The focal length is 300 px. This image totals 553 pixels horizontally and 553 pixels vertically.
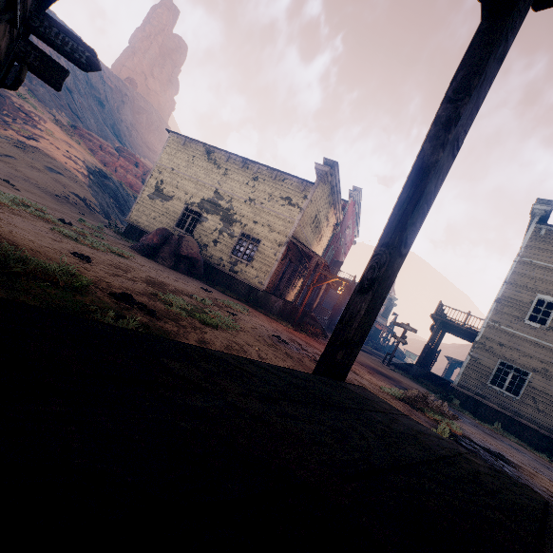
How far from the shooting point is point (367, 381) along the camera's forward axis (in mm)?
9720

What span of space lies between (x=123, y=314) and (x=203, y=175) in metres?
15.5

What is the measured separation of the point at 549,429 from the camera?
14729mm

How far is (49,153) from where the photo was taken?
24540 mm

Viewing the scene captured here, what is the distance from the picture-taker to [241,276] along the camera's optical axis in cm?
1633

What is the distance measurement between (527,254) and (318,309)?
13637mm

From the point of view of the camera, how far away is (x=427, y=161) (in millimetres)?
1583

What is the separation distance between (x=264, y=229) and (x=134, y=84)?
8059 cm

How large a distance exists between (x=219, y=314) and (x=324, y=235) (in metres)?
17.1

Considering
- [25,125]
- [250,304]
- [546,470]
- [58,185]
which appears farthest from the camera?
[25,125]

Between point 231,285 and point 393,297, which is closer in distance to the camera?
point 231,285

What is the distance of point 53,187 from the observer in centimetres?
1958

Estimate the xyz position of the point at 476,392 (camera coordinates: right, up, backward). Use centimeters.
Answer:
(1075, -629, -1657)

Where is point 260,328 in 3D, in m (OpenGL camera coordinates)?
(-0.51, -1.64, -9.58)

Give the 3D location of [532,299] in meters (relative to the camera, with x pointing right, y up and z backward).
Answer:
(13.61, -1.25, -16.55)

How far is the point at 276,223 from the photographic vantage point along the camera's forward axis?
643 inches

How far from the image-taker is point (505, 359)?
1636cm

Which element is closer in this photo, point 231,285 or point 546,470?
point 546,470

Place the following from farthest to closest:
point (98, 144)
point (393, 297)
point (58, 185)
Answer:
point (393, 297) > point (98, 144) > point (58, 185)

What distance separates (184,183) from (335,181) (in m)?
9.04

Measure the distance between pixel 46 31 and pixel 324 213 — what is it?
18.1m

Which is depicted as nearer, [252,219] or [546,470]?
[546,470]

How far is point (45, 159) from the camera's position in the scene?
23086 millimetres
